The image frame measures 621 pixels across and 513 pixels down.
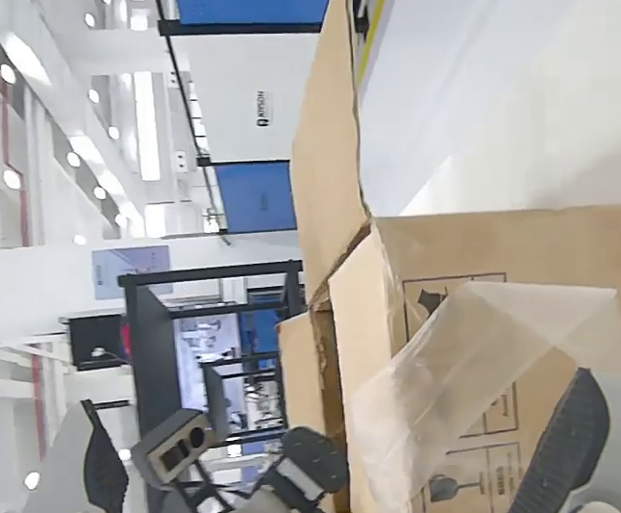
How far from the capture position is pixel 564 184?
0.31 m

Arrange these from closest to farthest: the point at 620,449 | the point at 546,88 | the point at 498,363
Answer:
the point at 620,449
the point at 498,363
the point at 546,88

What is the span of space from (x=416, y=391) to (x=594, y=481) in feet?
0.37

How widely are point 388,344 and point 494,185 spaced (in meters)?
0.26

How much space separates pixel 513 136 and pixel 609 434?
0.35 m

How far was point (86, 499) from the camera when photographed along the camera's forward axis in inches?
3.33

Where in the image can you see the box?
[611,280]

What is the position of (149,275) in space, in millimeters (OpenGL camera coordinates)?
(-323, -39, -963)

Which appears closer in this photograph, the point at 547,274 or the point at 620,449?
the point at 620,449

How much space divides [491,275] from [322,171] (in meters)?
0.13

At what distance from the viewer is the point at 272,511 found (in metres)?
0.33

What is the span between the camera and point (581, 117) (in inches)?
11.54

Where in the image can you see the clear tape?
[475, 367]

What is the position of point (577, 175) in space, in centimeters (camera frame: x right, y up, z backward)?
(17.2, 5.4, -29.7)

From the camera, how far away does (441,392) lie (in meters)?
0.18

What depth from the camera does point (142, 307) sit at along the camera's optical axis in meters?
0.96

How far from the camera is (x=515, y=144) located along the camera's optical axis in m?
0.38

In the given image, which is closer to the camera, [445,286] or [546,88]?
[445,286]

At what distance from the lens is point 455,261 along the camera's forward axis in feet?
0.69
